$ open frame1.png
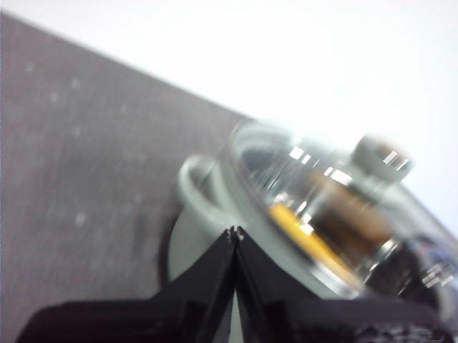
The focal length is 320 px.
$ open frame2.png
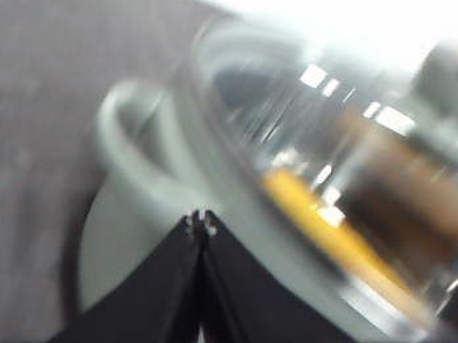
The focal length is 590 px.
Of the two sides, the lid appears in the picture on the right.
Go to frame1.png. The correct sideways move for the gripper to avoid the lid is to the left.
